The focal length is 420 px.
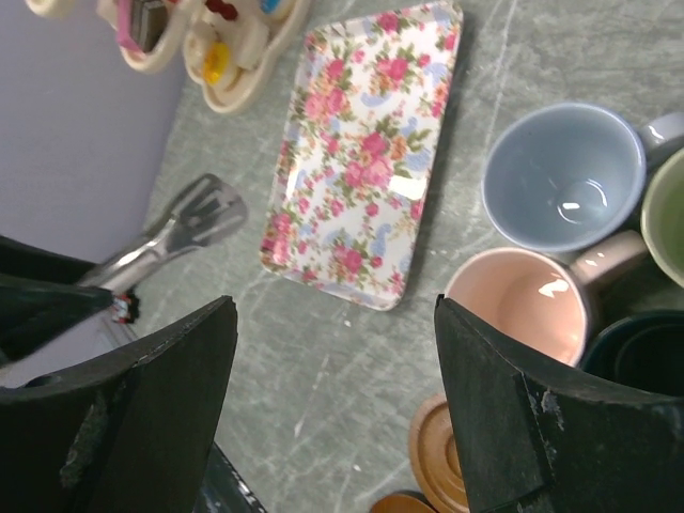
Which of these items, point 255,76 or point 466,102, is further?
point 255,76

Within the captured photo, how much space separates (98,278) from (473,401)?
34.7 cm

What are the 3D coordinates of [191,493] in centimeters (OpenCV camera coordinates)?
(-4.1, 6.2, 10.8)

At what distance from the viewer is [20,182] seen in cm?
65.5

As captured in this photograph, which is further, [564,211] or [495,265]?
[564,211]

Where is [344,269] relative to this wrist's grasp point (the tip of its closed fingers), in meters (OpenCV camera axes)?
(0.000, -0.002, 0.300)

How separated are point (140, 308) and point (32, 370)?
10.17 inches

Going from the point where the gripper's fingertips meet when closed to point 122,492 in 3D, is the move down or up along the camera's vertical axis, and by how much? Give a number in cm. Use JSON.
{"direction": "down", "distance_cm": 2.6}

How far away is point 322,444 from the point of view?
44.9cm

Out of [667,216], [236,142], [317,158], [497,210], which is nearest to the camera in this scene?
[667,216]

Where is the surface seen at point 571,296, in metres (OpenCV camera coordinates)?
(0.161, 0.031, 0.304)

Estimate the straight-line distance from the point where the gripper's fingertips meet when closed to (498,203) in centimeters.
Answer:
15.8

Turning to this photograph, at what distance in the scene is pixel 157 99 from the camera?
747 millimetres

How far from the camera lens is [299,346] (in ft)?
1.589

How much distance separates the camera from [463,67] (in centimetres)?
38.7

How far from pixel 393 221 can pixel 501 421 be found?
33.9 centimetres

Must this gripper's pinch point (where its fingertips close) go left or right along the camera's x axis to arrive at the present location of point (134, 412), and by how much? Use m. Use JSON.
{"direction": "left", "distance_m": 0.036}

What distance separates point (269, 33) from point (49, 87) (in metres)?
0.363

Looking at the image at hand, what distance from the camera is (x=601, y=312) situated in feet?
0.905

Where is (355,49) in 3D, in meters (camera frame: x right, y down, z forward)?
(0.006, -0.231, 0.472)

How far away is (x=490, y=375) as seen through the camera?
9.0 cm

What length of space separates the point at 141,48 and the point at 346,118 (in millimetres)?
267

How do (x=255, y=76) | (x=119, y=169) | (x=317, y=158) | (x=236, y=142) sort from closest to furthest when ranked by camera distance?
1. (x=317, y=158)
2. (x=255, y=76)
3. (x=236, y=142)
4. (x=119, y=169)

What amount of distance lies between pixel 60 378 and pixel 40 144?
74.8 cm

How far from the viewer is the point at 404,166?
1.357ft

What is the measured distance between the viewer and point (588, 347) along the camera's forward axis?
227 millimetres
